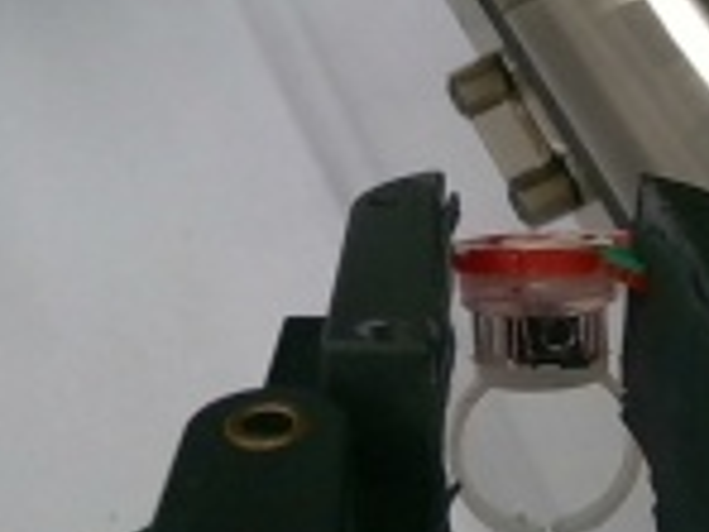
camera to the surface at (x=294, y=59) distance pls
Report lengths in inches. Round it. 12 in
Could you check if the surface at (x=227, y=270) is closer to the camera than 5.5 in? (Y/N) N
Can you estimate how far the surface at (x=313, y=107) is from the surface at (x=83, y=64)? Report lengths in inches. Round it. 3 in
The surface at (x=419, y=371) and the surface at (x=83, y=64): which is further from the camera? The surface at (x=83, y=64)
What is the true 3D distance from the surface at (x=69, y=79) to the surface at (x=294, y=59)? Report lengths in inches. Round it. 3 in
